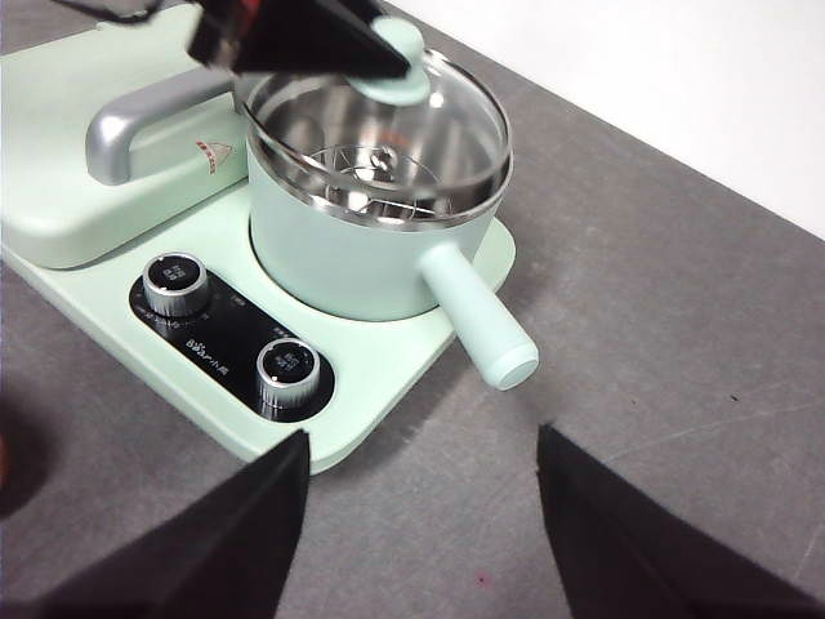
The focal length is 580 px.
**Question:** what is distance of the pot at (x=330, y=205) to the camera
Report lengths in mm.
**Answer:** around 298 millimetres

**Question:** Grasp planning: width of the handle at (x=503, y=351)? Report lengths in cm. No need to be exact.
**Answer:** around 3 centimetres

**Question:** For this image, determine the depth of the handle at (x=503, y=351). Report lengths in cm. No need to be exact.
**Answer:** around 28 centimetres

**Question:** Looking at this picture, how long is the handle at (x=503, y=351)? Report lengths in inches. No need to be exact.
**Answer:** around 3 inches

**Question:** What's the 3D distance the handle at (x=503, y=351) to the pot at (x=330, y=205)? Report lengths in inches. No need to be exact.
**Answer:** around 5 inches

